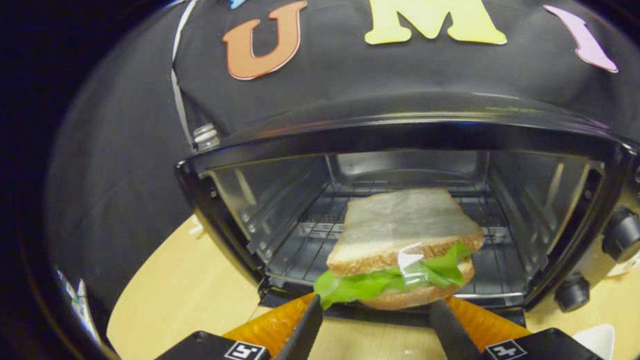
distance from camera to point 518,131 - 6 centimetres
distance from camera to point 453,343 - 6 centimetres
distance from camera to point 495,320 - 6 centimetres
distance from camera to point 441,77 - 42 centimetres
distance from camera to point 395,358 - 13 centimetres
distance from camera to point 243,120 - 58 centimetres
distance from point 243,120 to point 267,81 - 14 centimetres
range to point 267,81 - 55 centimetres
